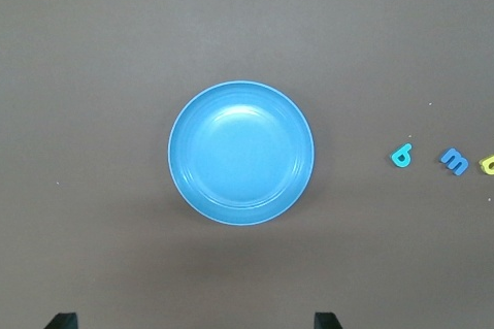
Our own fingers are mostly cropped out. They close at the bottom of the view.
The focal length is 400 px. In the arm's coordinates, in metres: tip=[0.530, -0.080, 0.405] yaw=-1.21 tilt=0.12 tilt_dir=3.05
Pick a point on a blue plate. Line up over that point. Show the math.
Blue plate: pixel (240, 154)
Going straight down, the gripper lands at: (230, 158)
Gap right in the image ≈ 0.015 m
Gap up in the image ≈ 0.006 m
Image right, in the arm's axes = (cos(yaw), sin(yaw)) = (cos(-1.21), sin(-1.21)) = (0.353, -0.936)
Image up, in the arm's axes = (-sin(yaw), cos(yaw)) = (0.936, 0.353)
Move = gap right · image right + gap up · image up = 0.015 · (0.353, -0.936) + 0.006 · (0.936, 0.353) = (0.011, -0.012) m
Target = tip + move = (0.530, -0.080) + (0.011, -0.012) = (0.541, -0.092) m
Length of the move = √(0.011² + (-0.012)²) = 0.016 m
Lined up to begin with (within 0.02 m)? 0.016 < 0.02, so yes
